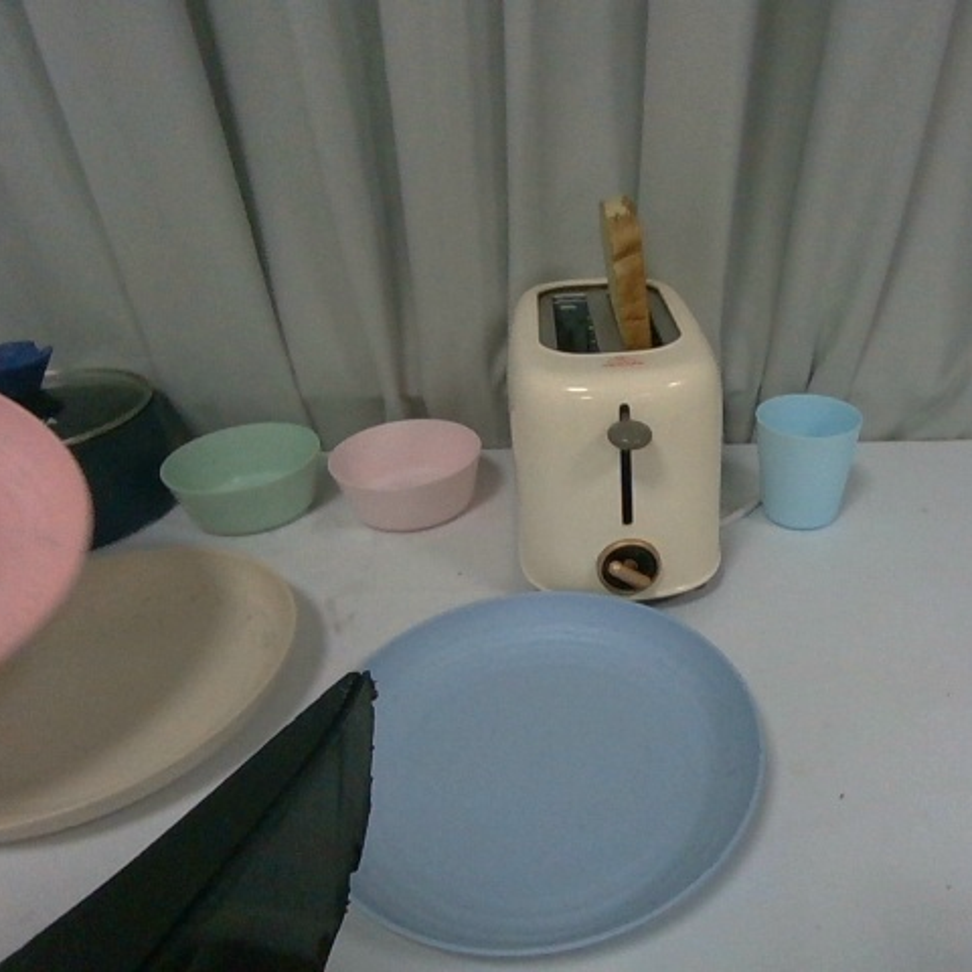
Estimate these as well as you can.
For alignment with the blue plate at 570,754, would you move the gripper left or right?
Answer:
Confirmed: left.
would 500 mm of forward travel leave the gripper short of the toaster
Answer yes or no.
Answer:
No
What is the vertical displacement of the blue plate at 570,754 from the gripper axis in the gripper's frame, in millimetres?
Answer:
It's 256 mm down.
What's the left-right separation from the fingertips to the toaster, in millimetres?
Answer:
About 4 mm to the left, I think.
